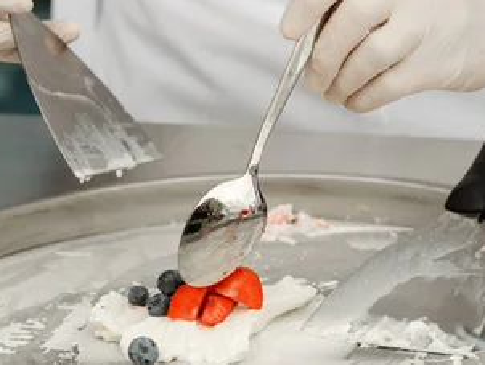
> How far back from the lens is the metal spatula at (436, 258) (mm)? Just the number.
998
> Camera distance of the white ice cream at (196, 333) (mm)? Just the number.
977
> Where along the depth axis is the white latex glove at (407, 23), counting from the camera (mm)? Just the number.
1026
